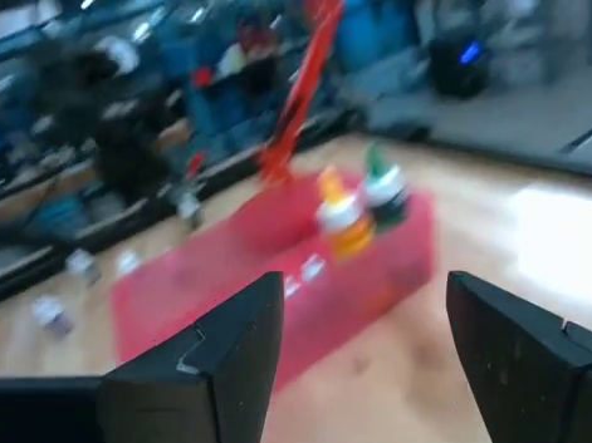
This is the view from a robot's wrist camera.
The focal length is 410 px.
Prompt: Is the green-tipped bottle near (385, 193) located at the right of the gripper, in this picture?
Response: yes

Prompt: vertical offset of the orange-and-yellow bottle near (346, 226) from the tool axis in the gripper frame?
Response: down 0.047 meters

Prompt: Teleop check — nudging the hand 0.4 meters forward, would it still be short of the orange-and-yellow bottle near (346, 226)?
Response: no

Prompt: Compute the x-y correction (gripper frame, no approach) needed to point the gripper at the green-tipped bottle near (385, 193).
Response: right 0.025 meters and down 0.025 meters

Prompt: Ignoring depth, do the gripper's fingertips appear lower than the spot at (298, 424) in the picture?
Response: no

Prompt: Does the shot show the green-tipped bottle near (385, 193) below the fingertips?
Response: no

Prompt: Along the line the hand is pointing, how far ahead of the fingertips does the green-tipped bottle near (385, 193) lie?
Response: 0.187 meters

